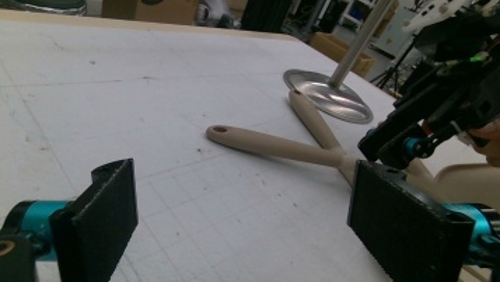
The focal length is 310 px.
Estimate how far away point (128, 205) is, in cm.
9.2
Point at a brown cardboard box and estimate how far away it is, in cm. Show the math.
Position in the image: (158, 13)
Edge pixels: (102, 10), (195, 10)
Span in pixels = 195 - 102 = 93 px
Physical span: about 56.8 cm
Distance = focal length * physical span / span in pixels = 310 * 56.8 / 93 = 189.3 cm
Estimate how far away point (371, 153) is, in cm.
28.9
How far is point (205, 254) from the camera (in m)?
0.181
